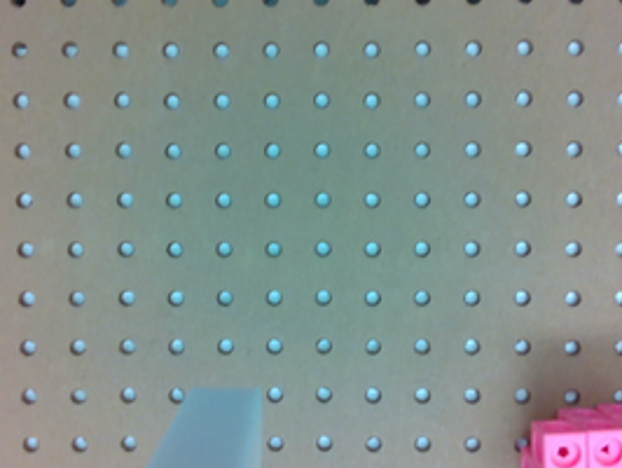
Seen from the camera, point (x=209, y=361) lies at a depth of 0.363 meters.
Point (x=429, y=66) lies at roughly 0.357 meters from the camera.
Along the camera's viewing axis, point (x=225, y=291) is 0.362 meters out.
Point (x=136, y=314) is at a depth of 0.361 meters.
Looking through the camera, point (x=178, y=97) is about 0.356 meters away.
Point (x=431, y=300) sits 0.364 meters from the camera.
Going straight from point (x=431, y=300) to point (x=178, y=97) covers 0.163 meters.
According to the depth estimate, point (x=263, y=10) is 0.354 meters from the camera.
